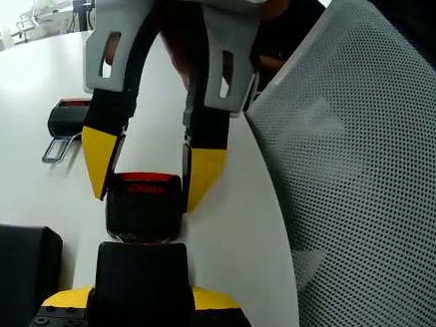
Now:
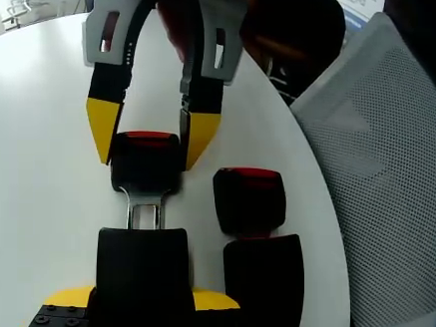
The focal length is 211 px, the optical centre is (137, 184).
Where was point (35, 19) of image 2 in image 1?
[43, 35]
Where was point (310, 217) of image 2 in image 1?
[245, 234]
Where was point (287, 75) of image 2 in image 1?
hidden
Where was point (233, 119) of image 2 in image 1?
[167, 128]
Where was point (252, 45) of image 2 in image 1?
hidden
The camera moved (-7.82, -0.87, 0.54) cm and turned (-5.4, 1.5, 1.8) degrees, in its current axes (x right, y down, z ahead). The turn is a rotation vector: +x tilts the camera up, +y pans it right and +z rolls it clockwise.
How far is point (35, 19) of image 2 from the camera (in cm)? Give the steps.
In image 1: (43, 35)
Lens distortion: too large to triangulate
Depth by eye ≈ 236.7 cm
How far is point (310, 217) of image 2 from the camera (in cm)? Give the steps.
In image 1: (245, 234)
Lens distortion: too large to triangulate
Depth by eye ≈ 14.3 cm
